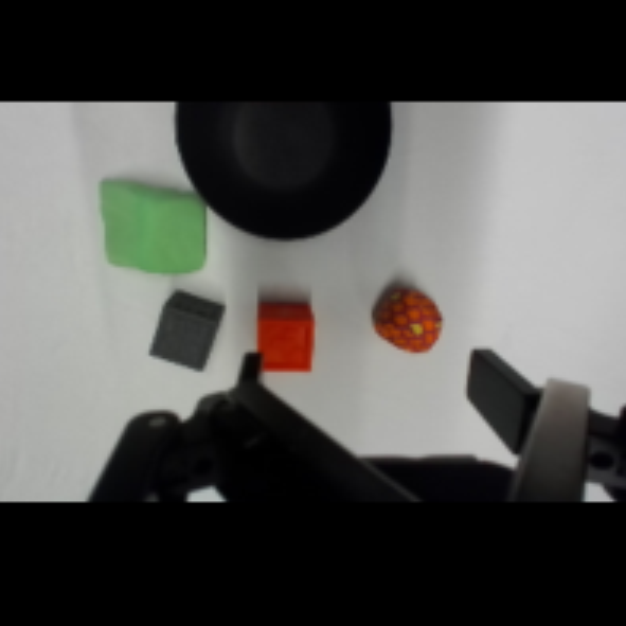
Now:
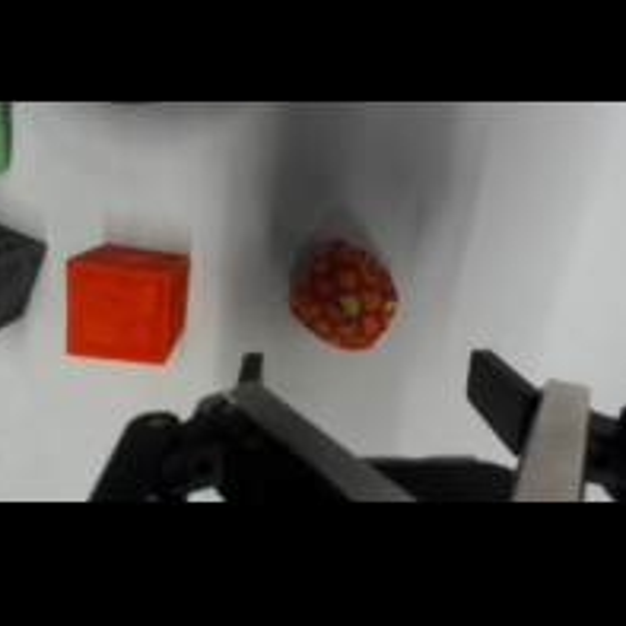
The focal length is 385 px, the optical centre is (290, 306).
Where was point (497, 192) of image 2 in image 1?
[498, 245]
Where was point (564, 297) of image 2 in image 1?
[550, 303]
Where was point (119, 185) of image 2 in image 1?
[267, 268]
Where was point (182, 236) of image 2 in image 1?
[305, 293]
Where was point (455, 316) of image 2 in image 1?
[479, 323]
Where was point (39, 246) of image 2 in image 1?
[224, 308]
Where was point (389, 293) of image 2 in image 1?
[437, 318]
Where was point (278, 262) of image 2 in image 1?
[363, 301]
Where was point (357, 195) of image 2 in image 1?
[410, 257]
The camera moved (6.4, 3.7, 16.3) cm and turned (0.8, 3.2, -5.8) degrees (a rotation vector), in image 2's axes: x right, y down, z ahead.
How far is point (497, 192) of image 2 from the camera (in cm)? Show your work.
In image 1: (498, 245)
Lens distortion: small
Without the rotation = (498, 245) rotated by (-0.8, -3.2, 5.8) degrees = (475, 272)
Shift in y = 272 - 192 = 80 px
Pixels from centre = 272 - 306 = -34 px
Depth = (focal length · move down - pixels from centre · move ahead) / shift = (385 · 3.7 - (-34) · 16.3) / 80 = (1424.5 - (-554.2)) / 80 = 1978.7 / 80 = 24.7 cm
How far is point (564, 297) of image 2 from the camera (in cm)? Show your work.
In image 1: (550, 303)
Lens distortion: small
Without the rotation = (550, 303) rotated by (-0.8, -3.2, 5.8) degrees = (519, 333)
Shift in x = 519 - 564 = -45 px
Pixels from centre = 519 - 290 = 229 px
Depth = (focal length · move right - pixels from centre · move ahead) / shift = (385 · 6.4 - 229 · 16.3) / (-45) = (2464 - 3732.7) / (-45) = -1268.7 / (-45) = 28.2 cm
